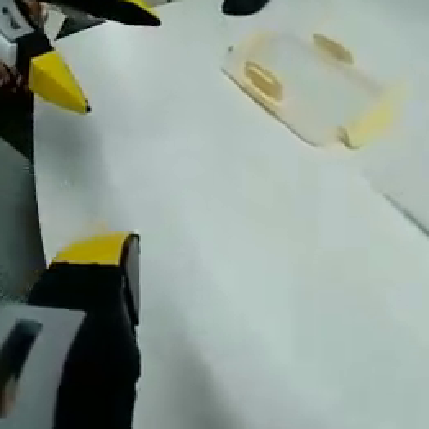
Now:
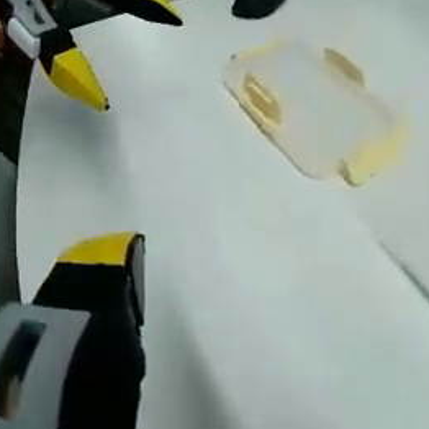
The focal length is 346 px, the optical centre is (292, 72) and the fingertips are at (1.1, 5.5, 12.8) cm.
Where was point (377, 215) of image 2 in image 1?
[378, 173]
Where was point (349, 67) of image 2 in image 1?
[338, 49]
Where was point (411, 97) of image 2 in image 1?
[398, 73]
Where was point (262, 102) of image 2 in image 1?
[264, 82]
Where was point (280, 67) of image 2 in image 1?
[275, 53]
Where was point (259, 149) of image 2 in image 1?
[262, 125]
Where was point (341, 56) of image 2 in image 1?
[329, 40]
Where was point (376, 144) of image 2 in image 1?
[370, 113]
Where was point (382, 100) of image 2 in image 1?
[371, 77]
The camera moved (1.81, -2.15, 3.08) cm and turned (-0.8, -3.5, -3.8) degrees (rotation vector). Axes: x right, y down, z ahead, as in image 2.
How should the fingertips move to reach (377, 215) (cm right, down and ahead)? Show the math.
Match in image 1: (378, 173)
Lens distortion: too large to triangulate
Depth ≈ 23.1 cm
Right of the camera ≈ 6.2 cm
Down from the camera ≈ 10.4 cm
From the fingertips = (right, down, depth) - fingertips = (6.2, 10.4, 23.1) - (1.1, 5.5, 12.8) = (5.1, 4.9, 10.3) cm
If I closed now, would that point be between the fingertips? no
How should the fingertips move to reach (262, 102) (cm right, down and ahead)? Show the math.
Match in image 1: (264, 82)
Lens distortion: small
Corrected for the turn = (264, 82) rotated by (0.8, 3.5, 3.8) degrees = (285, 76)
Parallax in y = 76 - 102 = -26 px
Pixels from centre = 76 - 72 = 4 px
Depth = (focal length × move down - pixels from centre × move ahead) / parallax = (346 × (-2.15) - 4 × 3.08) / (-26) = (-743.9 - 12.32) / (-26) = -756.22 / (-26) = 29.1 cm
Right of the camera = (x - centre x) × depth / focal length = (262 - 292) × 29.1 / 346 = -2.5 cm
Down from the camera = (y - centre y) × depth / focal length = (102 - 72) × 29.1 / 346 = 2.5 cm
From the fingertips = (right, down, depth) - fingertips = (-2.5, 2.5, 29.1) - (1.1, 5.5, 12.8) = (-3.6, -3.0, 16.3) cm
If I closed now, would that point be between the fingertips? no
